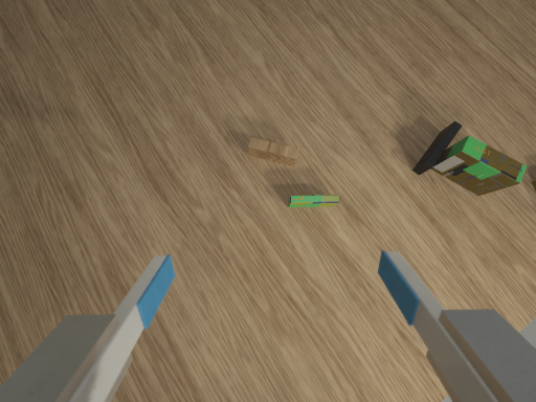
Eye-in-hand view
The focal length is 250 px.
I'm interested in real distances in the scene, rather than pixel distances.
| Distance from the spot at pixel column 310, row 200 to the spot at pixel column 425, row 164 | 182 millimetres |
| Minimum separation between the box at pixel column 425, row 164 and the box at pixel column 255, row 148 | 185 millimetres |
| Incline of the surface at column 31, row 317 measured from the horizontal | 0 deg |
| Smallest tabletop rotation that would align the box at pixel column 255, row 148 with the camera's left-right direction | 15 deg |
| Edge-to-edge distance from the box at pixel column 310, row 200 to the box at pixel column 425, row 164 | 138 millimetres |
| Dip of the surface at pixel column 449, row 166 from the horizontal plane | 90 deg |
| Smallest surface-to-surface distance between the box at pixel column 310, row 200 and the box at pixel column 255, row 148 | 55 millimetres |
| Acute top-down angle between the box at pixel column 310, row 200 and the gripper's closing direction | 1 deg |
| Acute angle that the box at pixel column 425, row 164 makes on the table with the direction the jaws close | 49 deg |
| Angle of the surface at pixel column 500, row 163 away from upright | 90 deg |
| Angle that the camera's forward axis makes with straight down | 14 deg |
